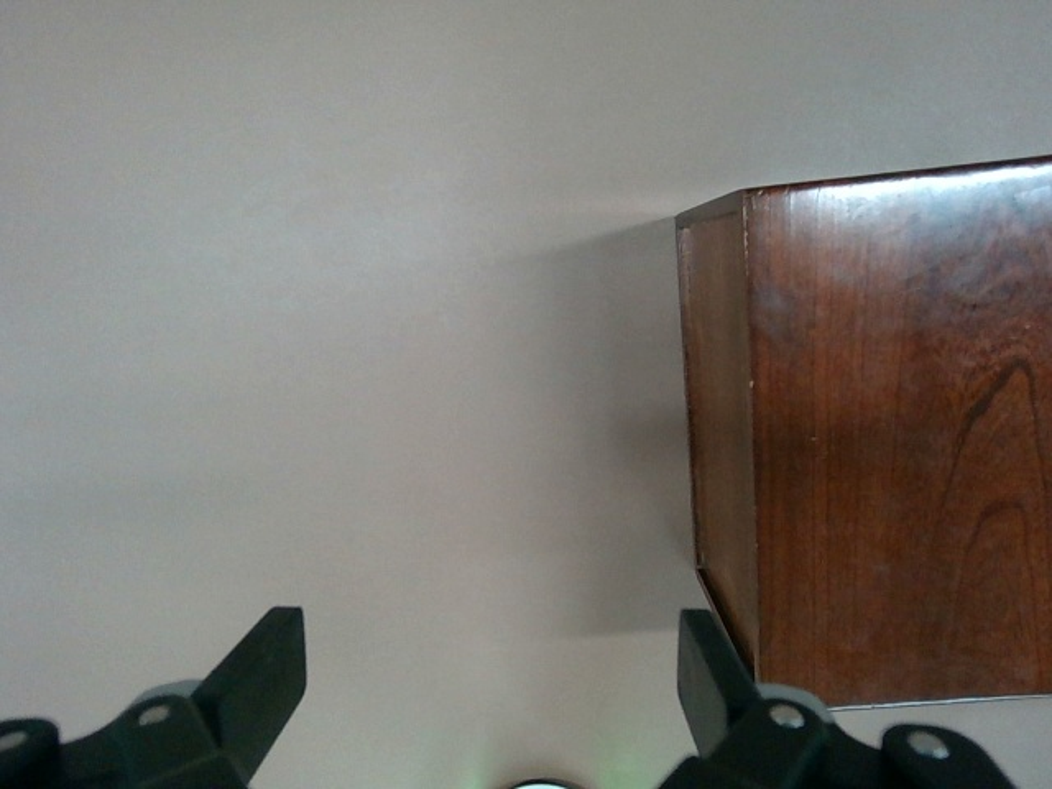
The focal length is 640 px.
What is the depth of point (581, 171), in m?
0.56
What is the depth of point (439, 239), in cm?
58.0
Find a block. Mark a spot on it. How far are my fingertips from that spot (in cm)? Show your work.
Where the fingertips would meet: pixel (491, 642), depth ≈ 16.4 cm
Block: pixel (867, 316), depth ≈ 37.3 cm
Ahead = object depth - fingertip depth = 37.3 - 16.4 = 20.9 cm
Right of the fingertips ≈ 20.8 cm
Down from the fingertips ≈ -11.2 cm
Distance = √(ahead² + right² + down²) = √(20.9² + 20.8² + (-11.2)²) = 31.5 cm
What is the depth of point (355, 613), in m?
0.66
